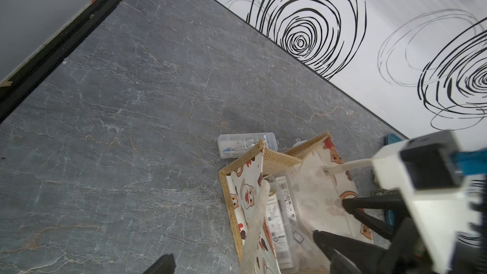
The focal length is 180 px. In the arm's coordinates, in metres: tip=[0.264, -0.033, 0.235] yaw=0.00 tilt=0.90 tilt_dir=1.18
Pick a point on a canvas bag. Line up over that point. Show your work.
Canvas bag: at (322, 190)
Spot straight below the gripper: (190, 237)
Error right in the picture ≈ 0.195 m
Error up in the picture ≈ 0.067 m
Picture right, in the arm's axes = (cos(yaw), sin(yaw)) = (cos(0.00), sin(0.00)) = (1.000, 0.000)
Picture up, in the arm's axes = (-sin(yaw), cos(yaw)) = (0.000, 1.000)
Move = error right × picture right + error up × picture up = 0.195 × (1.000, 0.000) + 0.067 × (0.000, 1.000) = (0.195, 0.067) m
Target = tip + move = (0.264, -0.033) + (0.195, 0.067) = (0.459, 0.034) m
Distance to move = √(0.195² + 0.067²) = 0.206 m
Lined up before the move (within 0.02 m)? 0.206 ≥ 0.02, so no
